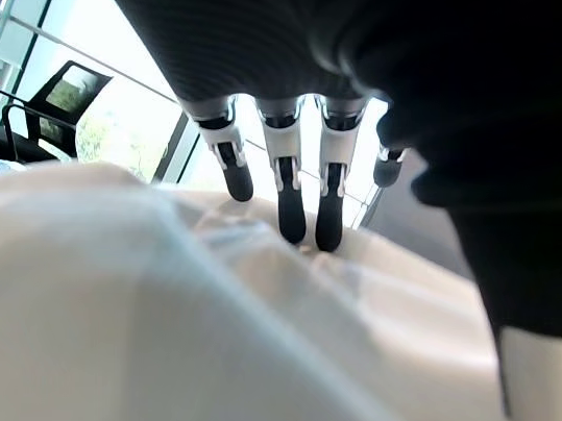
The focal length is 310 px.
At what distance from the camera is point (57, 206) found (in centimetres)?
13.6

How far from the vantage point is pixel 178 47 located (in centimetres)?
8.1

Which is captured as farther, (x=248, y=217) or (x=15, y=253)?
(x=248, y=217)

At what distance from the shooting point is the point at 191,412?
72 millimetres

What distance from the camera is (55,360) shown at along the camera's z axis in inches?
3.22

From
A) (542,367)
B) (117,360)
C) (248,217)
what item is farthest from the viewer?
(248,217)

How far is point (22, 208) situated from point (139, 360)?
0.298 ft

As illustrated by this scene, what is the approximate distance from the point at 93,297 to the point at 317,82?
9.2 cm

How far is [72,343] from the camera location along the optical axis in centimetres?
8.4

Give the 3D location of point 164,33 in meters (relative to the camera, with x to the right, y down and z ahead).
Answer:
(-0.027, -0.041, 0.078)

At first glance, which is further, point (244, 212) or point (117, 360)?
point (244, 212)

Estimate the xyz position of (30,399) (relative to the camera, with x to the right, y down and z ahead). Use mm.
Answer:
(-61, 46, 76)

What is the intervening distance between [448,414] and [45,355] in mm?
103

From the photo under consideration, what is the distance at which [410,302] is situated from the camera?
10.9 cm

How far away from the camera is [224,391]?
7.4 centimetres

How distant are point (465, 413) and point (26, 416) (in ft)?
0.343

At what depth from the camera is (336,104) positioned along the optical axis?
112 mm

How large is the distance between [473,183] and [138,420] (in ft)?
0.285

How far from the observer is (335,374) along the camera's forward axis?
0.262ft

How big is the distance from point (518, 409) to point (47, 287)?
12.9cm

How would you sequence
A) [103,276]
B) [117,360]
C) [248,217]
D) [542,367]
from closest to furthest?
[542,367], [117,360], [103,276], [248,217]

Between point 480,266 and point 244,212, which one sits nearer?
point 480,266

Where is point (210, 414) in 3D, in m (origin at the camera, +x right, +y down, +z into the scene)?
(-0.017, 0.048, 0.072)
